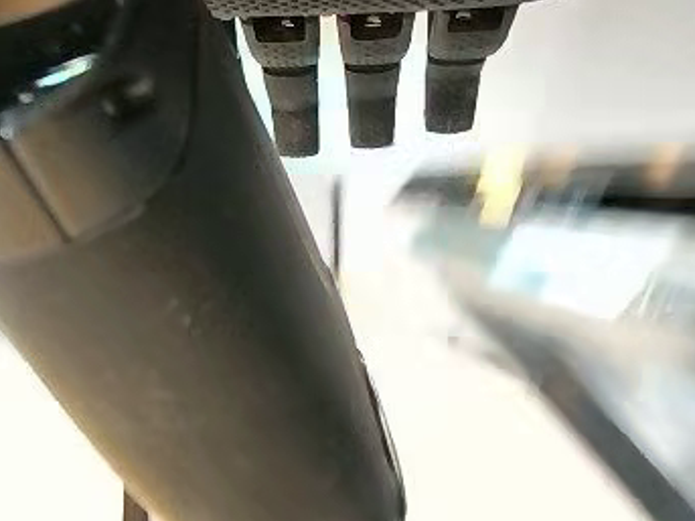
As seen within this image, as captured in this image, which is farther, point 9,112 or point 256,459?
point 256,459

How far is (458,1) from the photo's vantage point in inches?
3.73

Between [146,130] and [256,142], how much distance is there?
0.047ft

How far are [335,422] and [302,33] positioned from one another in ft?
0.290

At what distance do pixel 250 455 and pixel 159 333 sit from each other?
2.1 centimetres

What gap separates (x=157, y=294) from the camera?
64mm

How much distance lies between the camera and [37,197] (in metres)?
0.059

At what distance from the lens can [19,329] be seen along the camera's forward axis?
0.233 feet

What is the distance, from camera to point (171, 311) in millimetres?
65

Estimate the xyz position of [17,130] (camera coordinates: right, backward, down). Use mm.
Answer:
(-31, -56, -12)

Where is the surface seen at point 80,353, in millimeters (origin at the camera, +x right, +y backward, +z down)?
(-30, -67, 10)

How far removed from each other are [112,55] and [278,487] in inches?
2.24

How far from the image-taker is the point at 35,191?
5.8cm

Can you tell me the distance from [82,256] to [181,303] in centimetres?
1.1

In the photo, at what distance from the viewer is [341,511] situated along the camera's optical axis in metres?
0.090

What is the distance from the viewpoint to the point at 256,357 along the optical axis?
72 mm

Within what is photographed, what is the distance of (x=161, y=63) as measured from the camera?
0.060 meters

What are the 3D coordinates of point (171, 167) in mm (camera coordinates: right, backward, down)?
(-18, -63, -10)

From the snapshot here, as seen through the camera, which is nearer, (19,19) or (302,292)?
(19,19)

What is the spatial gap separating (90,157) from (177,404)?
0.030m
